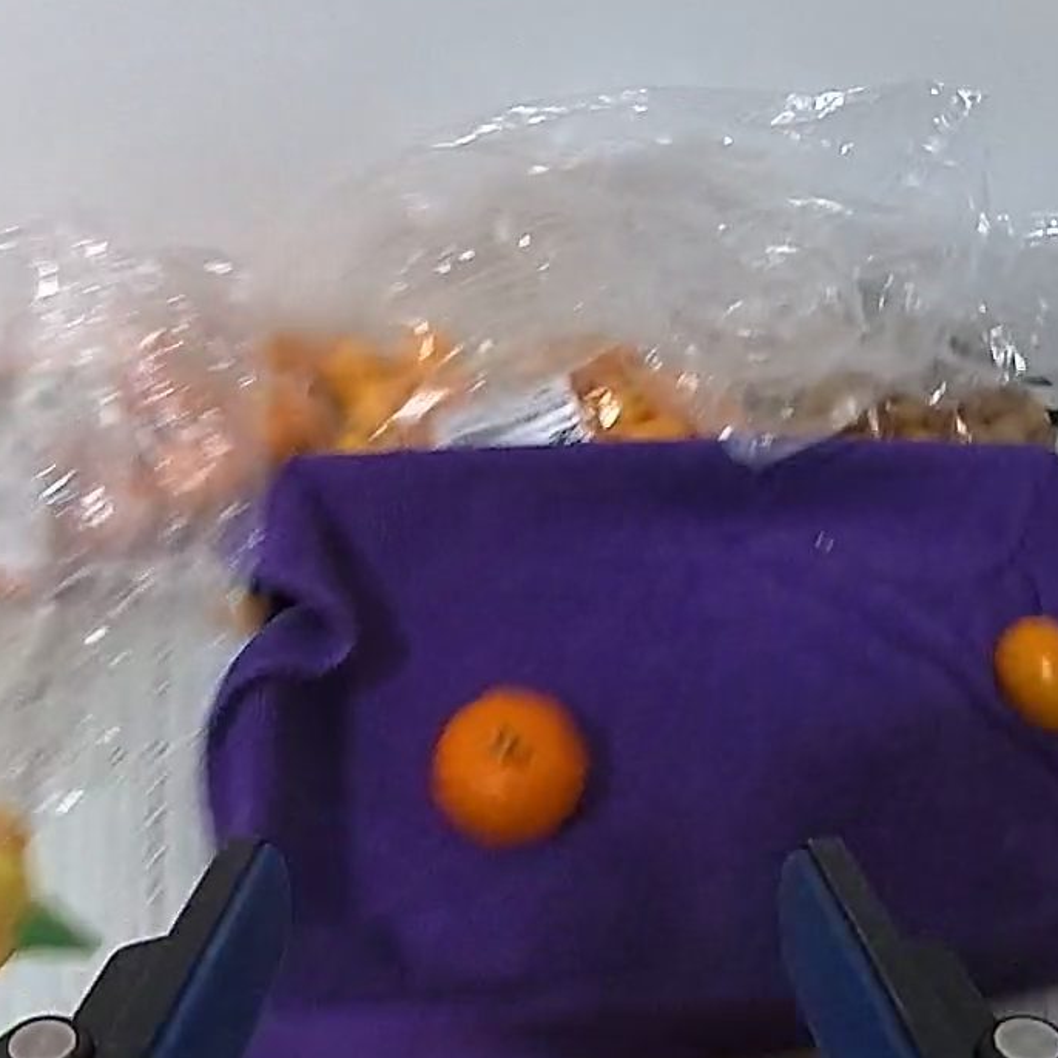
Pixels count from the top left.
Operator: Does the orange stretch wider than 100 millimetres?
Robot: Nope.
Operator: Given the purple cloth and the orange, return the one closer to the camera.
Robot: The orange.
